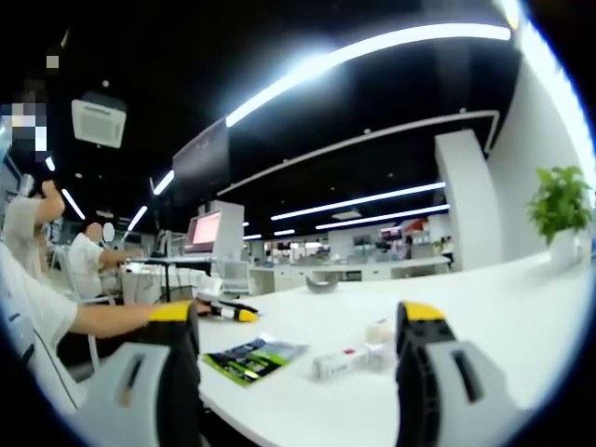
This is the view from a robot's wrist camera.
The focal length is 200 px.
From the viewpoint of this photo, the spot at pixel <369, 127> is 9 feet away.
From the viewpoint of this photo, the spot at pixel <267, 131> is 9 feet away.
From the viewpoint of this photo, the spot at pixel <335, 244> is 17 feet away.
